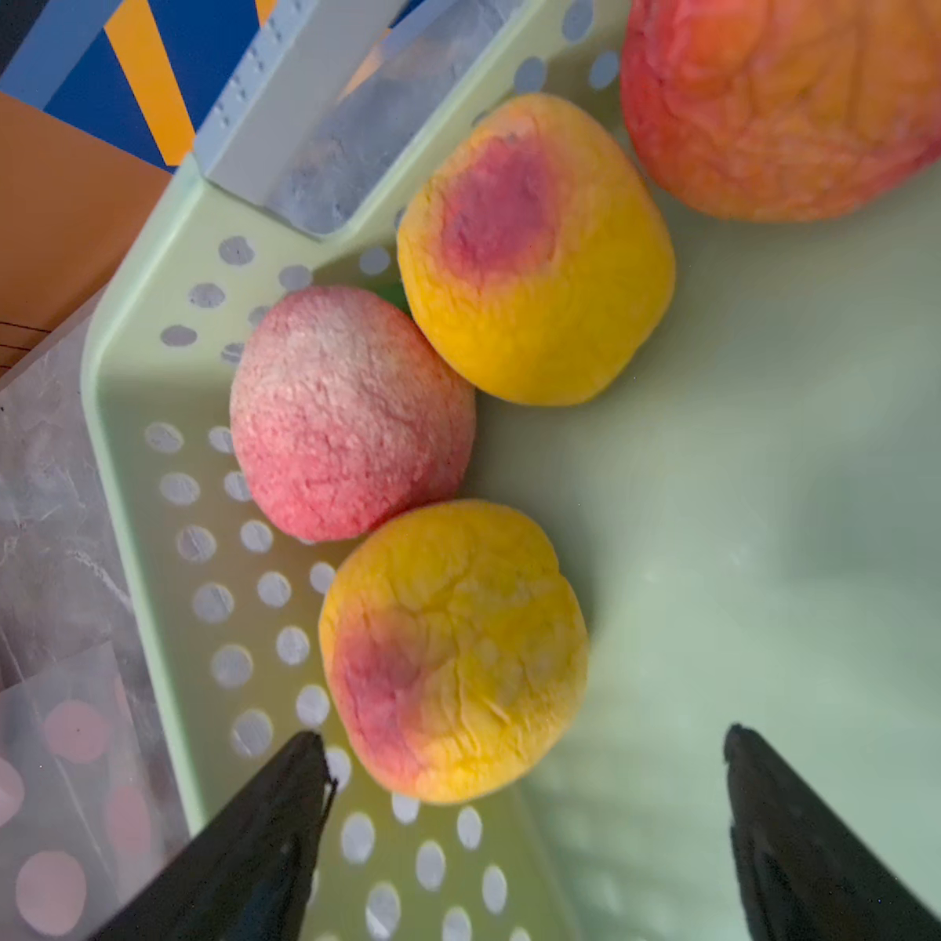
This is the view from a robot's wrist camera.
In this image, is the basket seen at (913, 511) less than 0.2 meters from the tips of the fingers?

Yes

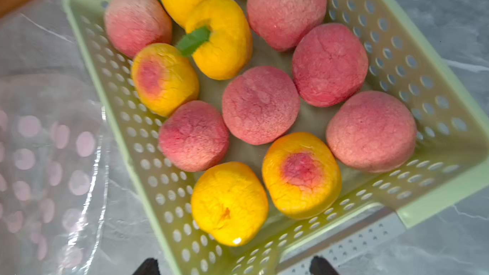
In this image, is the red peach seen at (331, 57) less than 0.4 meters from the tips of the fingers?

Yes

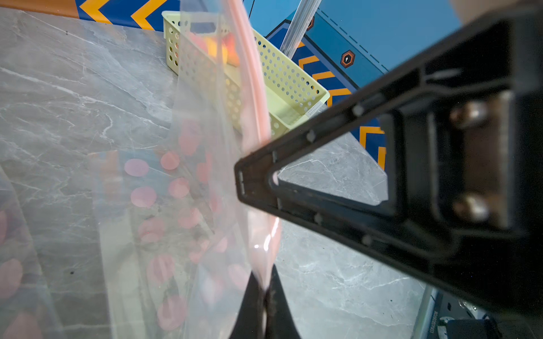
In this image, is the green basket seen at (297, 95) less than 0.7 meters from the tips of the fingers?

Yes

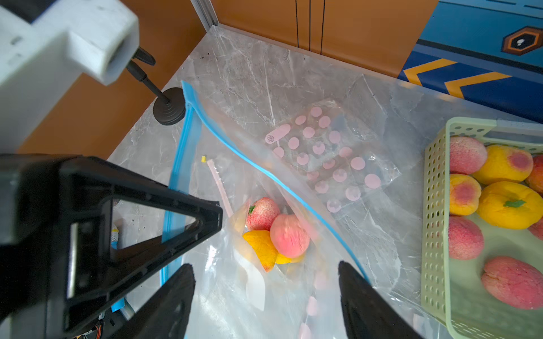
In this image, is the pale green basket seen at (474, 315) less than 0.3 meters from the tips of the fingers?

No

